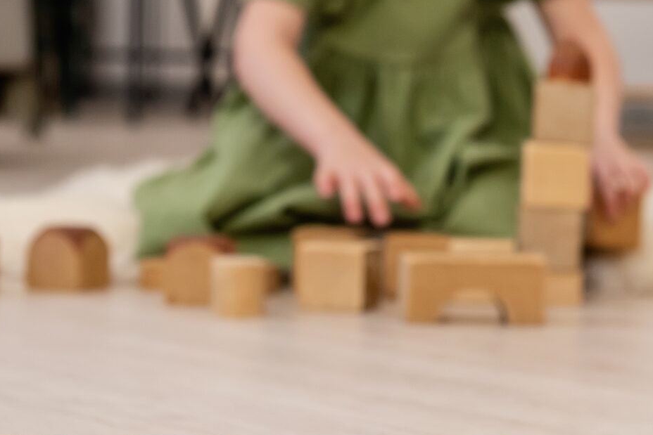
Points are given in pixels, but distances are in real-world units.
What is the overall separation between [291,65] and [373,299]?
26 centimetres

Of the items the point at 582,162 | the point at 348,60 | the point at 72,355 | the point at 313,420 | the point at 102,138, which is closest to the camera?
the point at 313,420

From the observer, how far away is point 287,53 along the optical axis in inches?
55.9

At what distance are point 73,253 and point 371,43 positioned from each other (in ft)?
1.22

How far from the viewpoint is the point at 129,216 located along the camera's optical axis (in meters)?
1.50

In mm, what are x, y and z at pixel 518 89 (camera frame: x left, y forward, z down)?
(-186, 1588, -124)

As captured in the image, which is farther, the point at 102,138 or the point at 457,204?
the point at 102,138

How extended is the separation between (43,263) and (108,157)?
153 centimetres

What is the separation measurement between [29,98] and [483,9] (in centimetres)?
123

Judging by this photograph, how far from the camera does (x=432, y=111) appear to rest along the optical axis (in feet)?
4.95

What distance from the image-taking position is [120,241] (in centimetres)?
144

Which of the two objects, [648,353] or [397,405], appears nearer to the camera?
[397,405]

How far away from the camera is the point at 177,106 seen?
15.8 feet

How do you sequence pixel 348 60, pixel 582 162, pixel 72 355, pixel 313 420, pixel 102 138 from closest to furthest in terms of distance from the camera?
pixel 313 420 < pixel 72 355 < pixel 582 162 < pixel 348 60 < pixel 102 138

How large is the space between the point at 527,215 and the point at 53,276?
372mm

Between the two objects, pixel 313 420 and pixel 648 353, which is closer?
pixel 313 420

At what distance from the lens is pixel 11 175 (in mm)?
2394

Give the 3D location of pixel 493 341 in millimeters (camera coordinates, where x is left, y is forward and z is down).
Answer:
(-110, 1095, 82)

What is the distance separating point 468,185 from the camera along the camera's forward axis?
144cm

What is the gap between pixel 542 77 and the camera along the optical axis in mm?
1335

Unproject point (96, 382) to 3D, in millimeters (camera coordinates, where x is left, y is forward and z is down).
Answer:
(126, 919, 90)

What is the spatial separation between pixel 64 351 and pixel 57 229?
301mm

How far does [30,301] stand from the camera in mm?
1238
